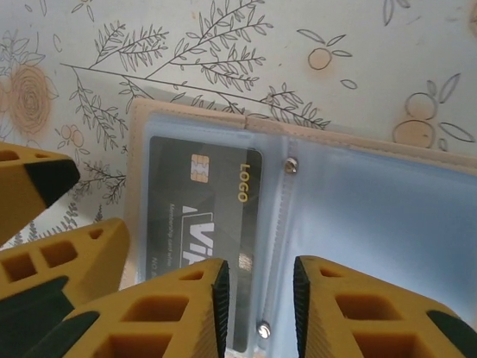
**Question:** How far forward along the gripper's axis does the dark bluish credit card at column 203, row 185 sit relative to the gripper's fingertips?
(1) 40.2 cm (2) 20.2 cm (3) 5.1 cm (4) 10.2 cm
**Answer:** (3) 5.1 cm

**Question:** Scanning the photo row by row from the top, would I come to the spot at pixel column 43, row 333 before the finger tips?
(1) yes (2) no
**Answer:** (2) no

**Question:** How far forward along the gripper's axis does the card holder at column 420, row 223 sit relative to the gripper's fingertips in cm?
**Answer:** 2.4 cm

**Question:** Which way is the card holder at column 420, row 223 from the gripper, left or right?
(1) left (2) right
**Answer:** (2) right

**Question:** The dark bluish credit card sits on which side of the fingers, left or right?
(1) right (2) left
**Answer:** (2) left

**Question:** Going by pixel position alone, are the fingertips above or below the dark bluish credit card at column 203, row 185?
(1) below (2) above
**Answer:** (1) below

